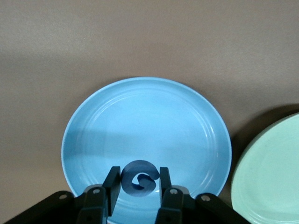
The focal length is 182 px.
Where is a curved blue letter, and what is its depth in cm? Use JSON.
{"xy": [138, 185], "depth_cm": 15.5}
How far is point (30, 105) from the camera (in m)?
0.197
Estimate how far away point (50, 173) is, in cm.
22.1
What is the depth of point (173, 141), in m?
0.207
